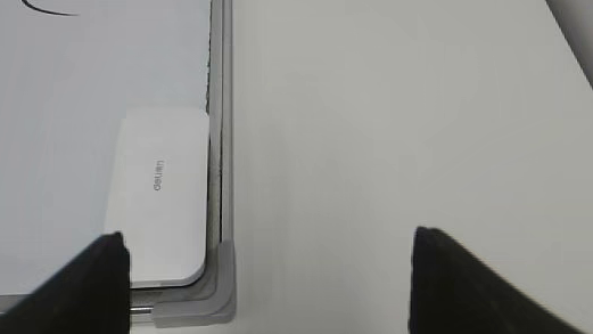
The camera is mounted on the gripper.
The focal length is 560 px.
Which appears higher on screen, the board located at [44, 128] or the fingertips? the board located at [44, 128]
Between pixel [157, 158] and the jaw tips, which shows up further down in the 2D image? the jaw tips
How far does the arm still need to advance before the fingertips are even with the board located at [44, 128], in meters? 0.291 meters
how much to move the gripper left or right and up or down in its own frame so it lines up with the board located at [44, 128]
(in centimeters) left by 16.1 centimeters, down by 8.3 centimeters
